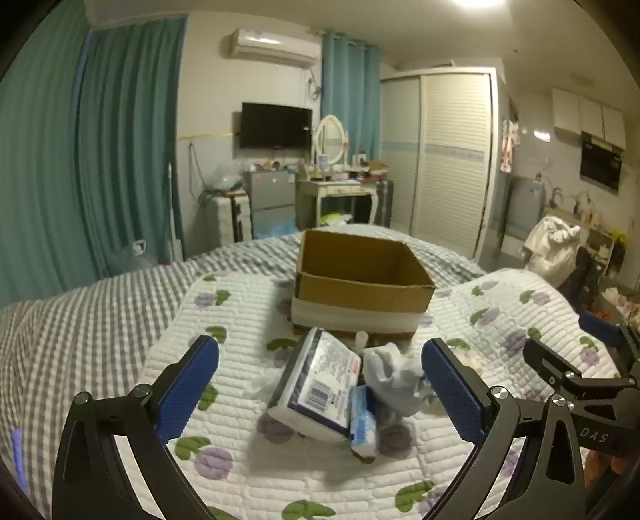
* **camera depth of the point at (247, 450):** 21.7 centimeters
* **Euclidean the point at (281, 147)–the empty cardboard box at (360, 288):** 212.7 centimeters
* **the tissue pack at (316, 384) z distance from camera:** 23.0 centimeters
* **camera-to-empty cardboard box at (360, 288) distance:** 33.7 centimeters
